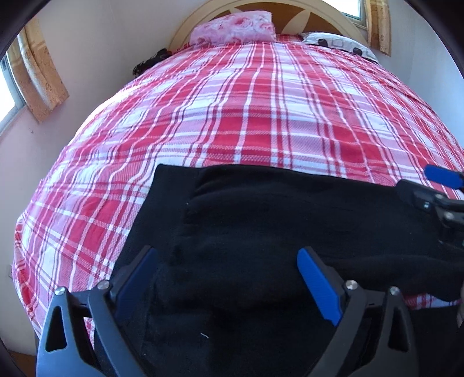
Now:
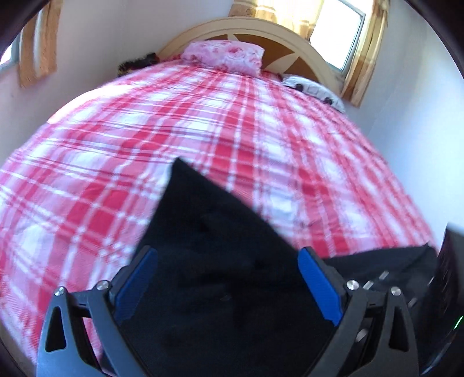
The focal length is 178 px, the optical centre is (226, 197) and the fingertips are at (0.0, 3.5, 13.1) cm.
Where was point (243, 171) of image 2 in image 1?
[255, 143]
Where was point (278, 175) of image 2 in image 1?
[306, 140]
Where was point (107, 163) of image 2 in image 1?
[103, 173]
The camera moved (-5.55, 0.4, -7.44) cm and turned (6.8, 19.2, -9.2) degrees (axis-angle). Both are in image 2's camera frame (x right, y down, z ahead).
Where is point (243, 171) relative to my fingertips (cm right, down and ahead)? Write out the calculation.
Same point in image 1: (255, 143)
Lens distortion: small
Corrected for the turn = (255, 143) rotated by (-6.8, -19.2, 9.2) degrees = (201, 166)
Shift in x = 201 − 243 = -42 px
Pixels from centre = 201 − 226 = -25 px
Depth = (focal length × move right − pixels from centre × move ahead) / shift = (178 × (-5.55) − (-25) × (-7.44)) / (-42) = (-987.9 − 186) / (-42) = -1173.9 / (-42) = 28.0 cm
Right of the camera = (x − centre x) × depth / focal length = (243 − 226) × 28.0 / 178 = 2.7 cm
Down from the camera = (y − centre y) × depth / focal length = (171 − 197) × 28.0 / 178 = -4.1 cm
Offset = (right, down, depth) − fingertips = (2.7, -4.1, 28.0) − (0.0, 3.5, 13.1) = (2.7, -7.6, 14.9) cm
Between the fingers? no
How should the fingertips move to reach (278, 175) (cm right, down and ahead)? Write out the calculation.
Same point in image 1: (306, 140)
Lens distortion: too large to triangulate
Depth ≈ 30.5 cm
Right of the camera ≈ 9.3 cm
Down from the camera ≈ -3.9 cm
Offset = (right, down, depth) − fingertips = (9.3, -3.9, 30.5) − (0.0, 3.5, 13.1) = (9.3, -7.4, 17.4) cm
Between the fingers? no
